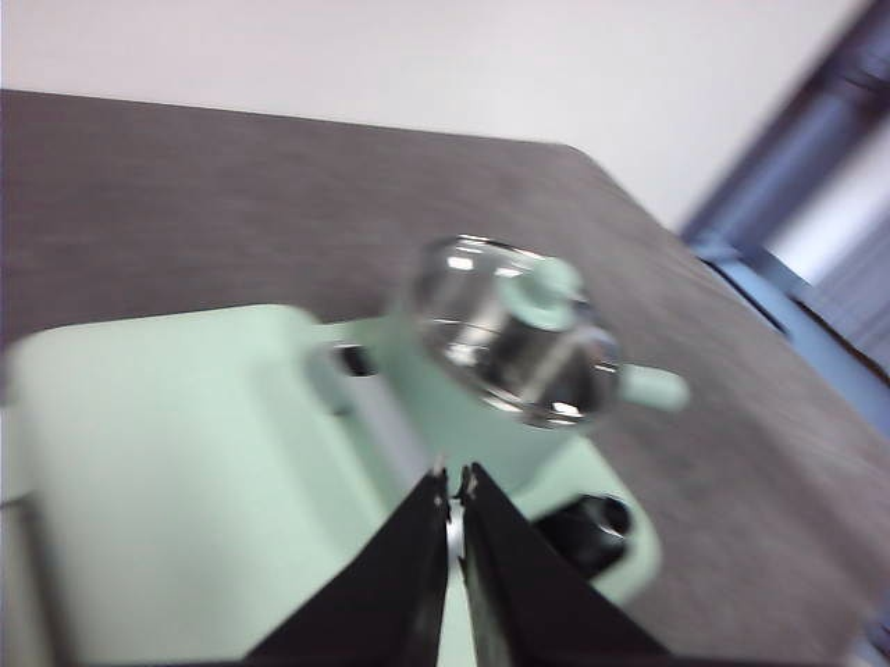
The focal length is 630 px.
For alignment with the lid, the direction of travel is right.
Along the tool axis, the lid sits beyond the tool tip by 265 mm.
